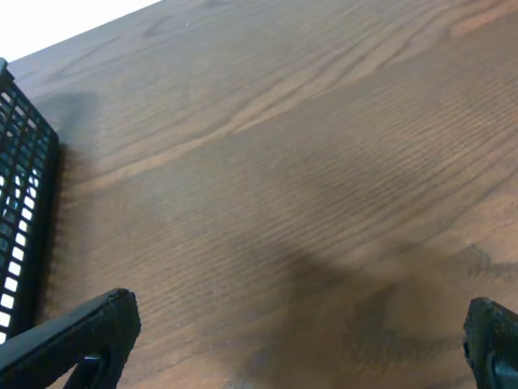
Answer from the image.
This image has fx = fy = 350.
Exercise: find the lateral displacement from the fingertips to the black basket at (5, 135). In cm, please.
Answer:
left: 23.4
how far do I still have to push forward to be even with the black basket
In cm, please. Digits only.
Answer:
19.5
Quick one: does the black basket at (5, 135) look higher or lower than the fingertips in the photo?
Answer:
higher
